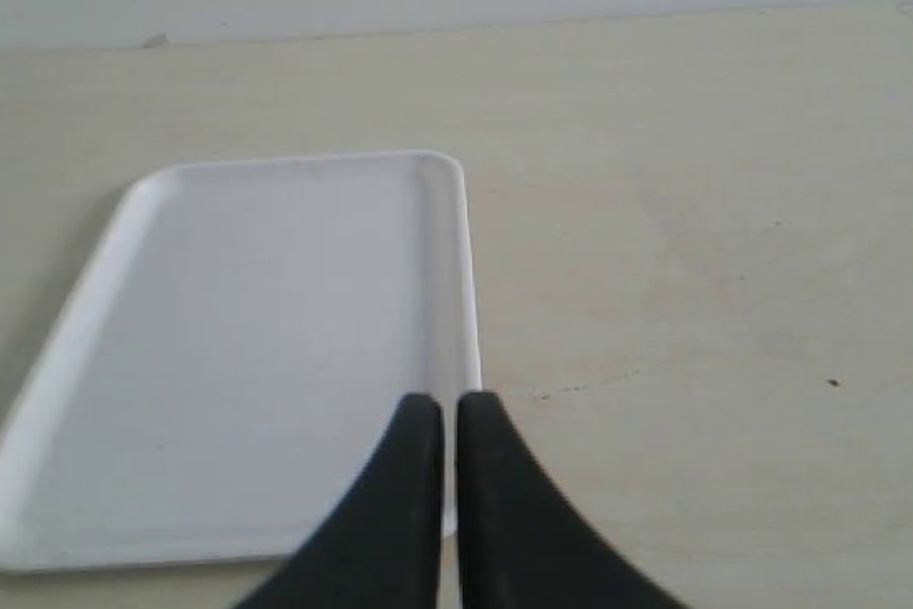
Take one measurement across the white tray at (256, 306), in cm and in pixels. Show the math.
Real span ≈ 19.9 cm
Edges: (30, 372), (475, 346)
Apparent span = sqrt((475 - 30)^2 + (372 - 346)^2) = 446 px
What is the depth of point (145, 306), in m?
0.413
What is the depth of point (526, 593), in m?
0.069
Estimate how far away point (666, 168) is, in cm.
49.1
